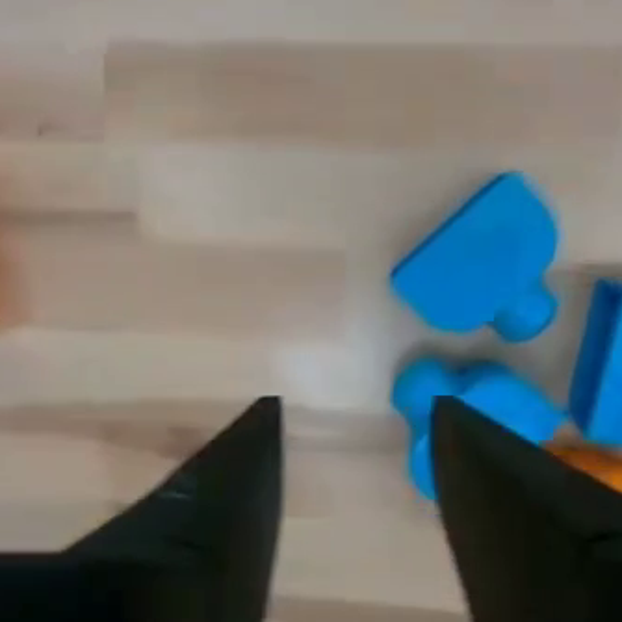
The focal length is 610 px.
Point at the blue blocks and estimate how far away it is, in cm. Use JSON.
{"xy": [476, 255], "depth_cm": 23.5}
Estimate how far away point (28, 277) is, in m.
0.290
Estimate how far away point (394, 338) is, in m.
0.276
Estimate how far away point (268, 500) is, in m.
0.083
